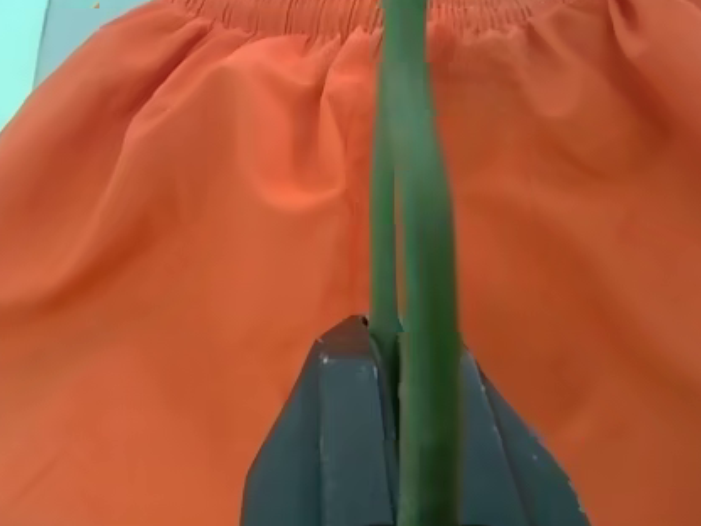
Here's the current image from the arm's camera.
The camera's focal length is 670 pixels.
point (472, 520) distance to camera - 62 mm
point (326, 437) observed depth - 67 mm
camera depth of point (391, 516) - 60 mm
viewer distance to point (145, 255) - 211 mm
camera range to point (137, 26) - 246 mm
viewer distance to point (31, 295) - 210 mm
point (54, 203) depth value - 226 mm
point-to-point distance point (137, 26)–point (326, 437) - 221 mm
